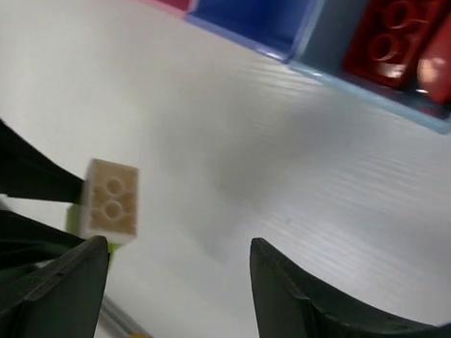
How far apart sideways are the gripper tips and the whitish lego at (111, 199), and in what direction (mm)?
Left 44 millimetres
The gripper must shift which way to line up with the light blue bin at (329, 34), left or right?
Right
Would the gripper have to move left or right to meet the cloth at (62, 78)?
No cloth in this image
